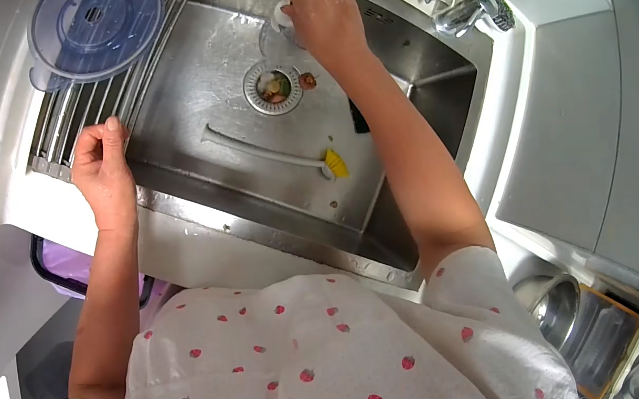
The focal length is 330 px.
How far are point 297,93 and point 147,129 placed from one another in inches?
11.59

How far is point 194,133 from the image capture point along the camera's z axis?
0.56 metres

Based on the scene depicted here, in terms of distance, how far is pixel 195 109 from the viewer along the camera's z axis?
0.56 meters

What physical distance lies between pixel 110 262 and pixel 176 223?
0.413ft

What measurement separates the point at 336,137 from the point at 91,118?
1.455 ft

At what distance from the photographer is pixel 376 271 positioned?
1.510ft

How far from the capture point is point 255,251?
1.342ft

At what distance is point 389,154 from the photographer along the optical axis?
1.002ft

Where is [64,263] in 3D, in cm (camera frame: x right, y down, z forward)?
(-48.0, 11.2, 46.5)

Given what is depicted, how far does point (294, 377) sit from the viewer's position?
18.1 cm

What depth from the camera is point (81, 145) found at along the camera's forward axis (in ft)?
0.80

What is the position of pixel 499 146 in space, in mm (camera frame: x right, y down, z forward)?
(287, -89, 452)

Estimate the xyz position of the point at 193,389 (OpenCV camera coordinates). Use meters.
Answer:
(-0.080, 0.126, 0.177)

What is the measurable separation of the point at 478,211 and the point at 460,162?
0.20m

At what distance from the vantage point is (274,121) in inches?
23.79

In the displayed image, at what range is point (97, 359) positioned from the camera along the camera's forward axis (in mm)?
230
